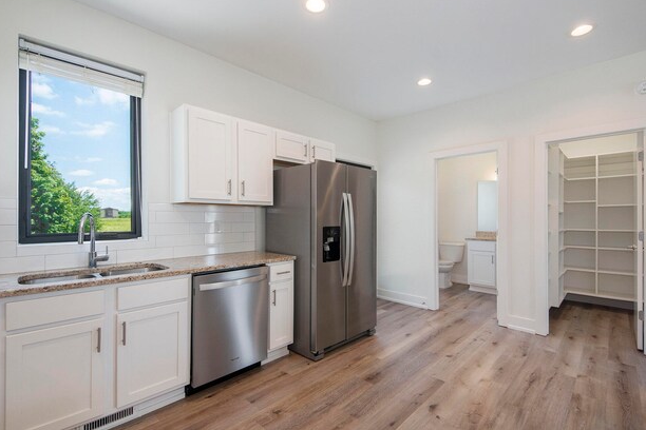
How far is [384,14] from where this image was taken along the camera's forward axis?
2366 millimetres

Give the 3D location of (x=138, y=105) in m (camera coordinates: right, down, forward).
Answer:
(-1.53, -0.91, 2.64)

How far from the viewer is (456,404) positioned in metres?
2.16

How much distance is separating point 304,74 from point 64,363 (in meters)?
3.09

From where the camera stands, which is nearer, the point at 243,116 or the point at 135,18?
the point at 135,18

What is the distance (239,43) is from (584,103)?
3.42 metres

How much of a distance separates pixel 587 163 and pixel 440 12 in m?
3.98

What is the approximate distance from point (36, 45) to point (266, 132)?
5.54 ft

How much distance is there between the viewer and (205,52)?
2.96m

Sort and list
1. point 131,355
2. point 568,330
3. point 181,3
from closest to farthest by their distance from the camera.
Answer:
point 131,355, point 181,3, point 568,330

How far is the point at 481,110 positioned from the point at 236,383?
157 inches

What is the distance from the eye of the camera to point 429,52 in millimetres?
2898

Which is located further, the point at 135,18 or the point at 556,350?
the point at 556,350

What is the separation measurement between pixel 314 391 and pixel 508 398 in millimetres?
1384

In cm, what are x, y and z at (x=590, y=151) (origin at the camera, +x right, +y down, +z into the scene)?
(397, -95, 465)

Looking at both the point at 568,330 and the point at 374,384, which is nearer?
the point at 374,384

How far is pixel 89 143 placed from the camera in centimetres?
244

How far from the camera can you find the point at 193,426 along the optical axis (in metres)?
1.94

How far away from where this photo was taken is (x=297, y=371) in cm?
264

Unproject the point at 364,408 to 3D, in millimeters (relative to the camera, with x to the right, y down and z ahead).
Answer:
(282, 1309, 2117)

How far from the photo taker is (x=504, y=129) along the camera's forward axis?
146 inches

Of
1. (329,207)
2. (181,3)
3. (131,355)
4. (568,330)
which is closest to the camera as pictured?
(131,355)

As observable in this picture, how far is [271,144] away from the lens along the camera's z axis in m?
3.08
